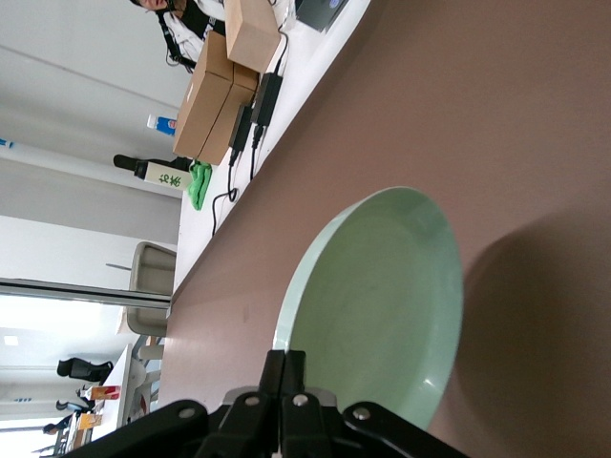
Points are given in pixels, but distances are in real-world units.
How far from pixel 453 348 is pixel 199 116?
855 millimetres

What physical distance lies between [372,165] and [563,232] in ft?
0.731

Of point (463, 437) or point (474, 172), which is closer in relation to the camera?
point (463, 437)

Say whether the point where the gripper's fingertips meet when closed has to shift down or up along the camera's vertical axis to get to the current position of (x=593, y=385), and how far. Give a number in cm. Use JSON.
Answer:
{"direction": "down", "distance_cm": 2.1}

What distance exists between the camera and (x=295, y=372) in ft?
0.456

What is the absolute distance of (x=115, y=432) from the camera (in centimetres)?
10.1

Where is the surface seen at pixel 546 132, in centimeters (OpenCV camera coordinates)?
(16.4, -7.0, 25.2)

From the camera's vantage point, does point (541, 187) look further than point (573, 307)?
Yes

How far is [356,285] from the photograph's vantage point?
0.200 meters

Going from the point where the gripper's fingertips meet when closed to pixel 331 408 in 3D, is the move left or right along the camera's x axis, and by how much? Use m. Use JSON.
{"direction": "right", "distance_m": 0.018}

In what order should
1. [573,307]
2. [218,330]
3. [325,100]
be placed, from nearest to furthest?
[573,307]
[325,100]
[218,330]

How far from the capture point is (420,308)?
0.230 m

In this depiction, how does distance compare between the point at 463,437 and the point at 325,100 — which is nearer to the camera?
the point at 463,437

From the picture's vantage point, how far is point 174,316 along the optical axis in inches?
46.09

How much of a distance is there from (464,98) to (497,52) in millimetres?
42

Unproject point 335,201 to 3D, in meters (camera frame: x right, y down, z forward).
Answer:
(0.035, -0.040, 0.474)

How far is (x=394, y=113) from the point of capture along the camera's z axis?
1.326ft

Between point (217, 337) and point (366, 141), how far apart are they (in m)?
0.534

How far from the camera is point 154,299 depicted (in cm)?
125.2

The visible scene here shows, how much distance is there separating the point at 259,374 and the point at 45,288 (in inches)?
34.91

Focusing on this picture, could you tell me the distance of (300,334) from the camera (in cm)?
16.8

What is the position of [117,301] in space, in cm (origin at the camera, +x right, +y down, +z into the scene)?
(-62.1, 22.1, 119.8)

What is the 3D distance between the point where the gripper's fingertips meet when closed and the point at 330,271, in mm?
52

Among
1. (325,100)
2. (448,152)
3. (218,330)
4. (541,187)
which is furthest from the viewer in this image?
(218,330)

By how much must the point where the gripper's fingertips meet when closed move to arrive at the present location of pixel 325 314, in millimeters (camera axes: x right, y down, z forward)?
(19, -22, 19)

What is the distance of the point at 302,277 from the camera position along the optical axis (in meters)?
0.167

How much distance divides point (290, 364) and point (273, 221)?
0.499m
